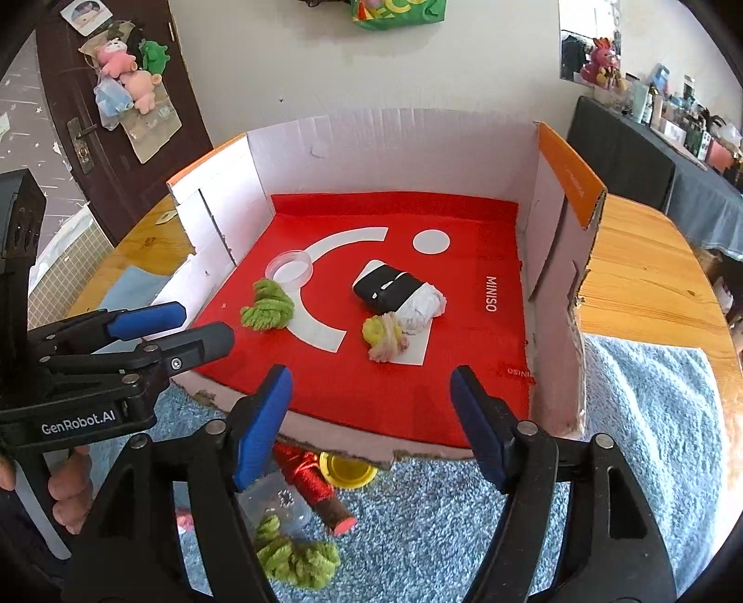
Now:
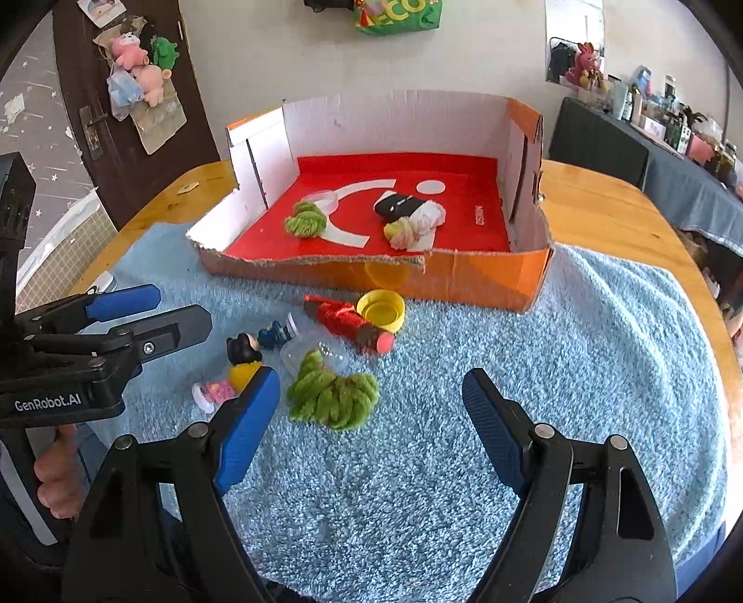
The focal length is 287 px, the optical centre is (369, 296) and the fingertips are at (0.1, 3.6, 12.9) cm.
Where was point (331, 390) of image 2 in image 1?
[288, 564]
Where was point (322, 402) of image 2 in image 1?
[280, 572]
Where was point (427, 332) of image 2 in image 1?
[404, 488]
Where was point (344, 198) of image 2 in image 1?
[322, 257]
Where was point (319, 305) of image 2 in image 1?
[278, 449]
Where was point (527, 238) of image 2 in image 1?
[552, 352]
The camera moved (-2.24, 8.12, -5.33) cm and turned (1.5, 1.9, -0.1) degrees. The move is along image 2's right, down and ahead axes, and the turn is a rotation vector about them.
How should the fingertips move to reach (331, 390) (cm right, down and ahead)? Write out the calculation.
In image 1: (288, 564)
Lens distortion: too large to triangulate
Depth: about 13.3 cm
Right of the camera: about -1.8 cm
Down from the camera: about 4.6 cm
From the fingertips = (right, down, depth) - fingertips = (-1.8, 4.6, 13.3) - (0.1, 3.6, 12.9) = (-1.9, 1.0, 0.4) cm
If I closed now, would that point be between the fingertips? yes
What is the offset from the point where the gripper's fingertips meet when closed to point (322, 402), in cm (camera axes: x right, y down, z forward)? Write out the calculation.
In image 1: (280, 572)
Lens distortion: too large to triangulate
Depth: about 12.9 cm
Right of the camera: about -2.3 cm
Down from the camera: about 5.1 cm
From the fingertips = (right, down, depth) - fingertips = (-2.3, 5.1, 12.9) - (0.1, 3.6, 12.9) = (-2.4, 1.5, 0.0) cm
If I closed now, would that point be between the fingertips? maybe
